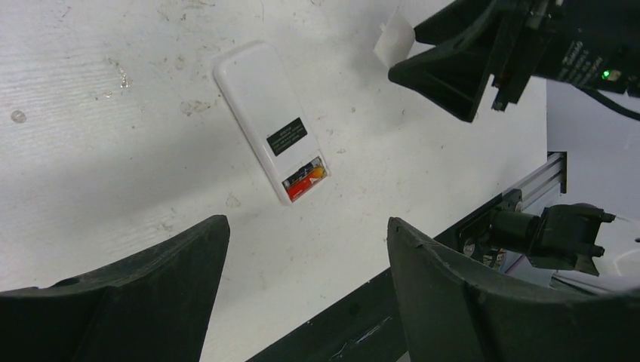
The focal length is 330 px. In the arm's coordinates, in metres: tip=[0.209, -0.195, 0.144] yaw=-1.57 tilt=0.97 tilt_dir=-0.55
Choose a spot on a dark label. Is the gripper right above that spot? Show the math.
Dark label: at (290, 135)
Where the gripper would land: (208, 191)
Offset right in the image ≈ 0.063 m
Offset up in the image ≈ 0.045 m
Image right, in the arm's axes = (cos(yaw), sin(yaw)) = (cos(-1.57), sin(-1.57)) = (0.001, -1.000)
Image up, in the arm's axes = (-sin(yaw), cos(yaw)) = (1.000, 0.001)
Move = offset right × image right + offset up × image up = 0.063 × (0.001, -1.000) + 0.045 × (1.000, 0.001) = (0.045, -0.063) m
New position = tip + move = (0.209, -0.195) + (0.045, -0.063) = (0.254, -0.258) m
Distance to move = √(0.045² + (-0.063)²) = 0.077 m
Lined up (within 0.02 m)? 0.077 ≥ 0.02, so no
